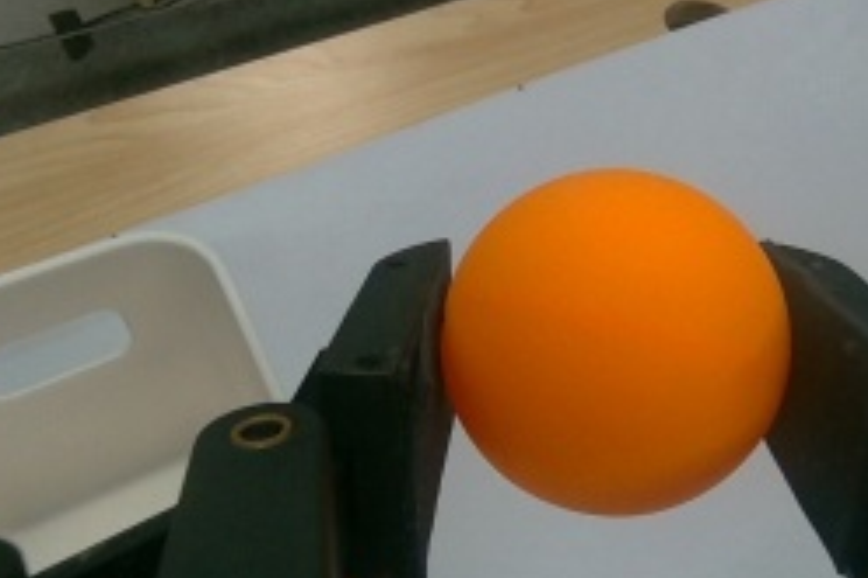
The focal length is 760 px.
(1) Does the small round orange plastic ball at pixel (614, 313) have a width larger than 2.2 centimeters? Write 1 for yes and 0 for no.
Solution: 1
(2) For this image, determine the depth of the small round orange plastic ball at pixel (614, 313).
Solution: Roughly 8.3 centimeters from the viewpoint.
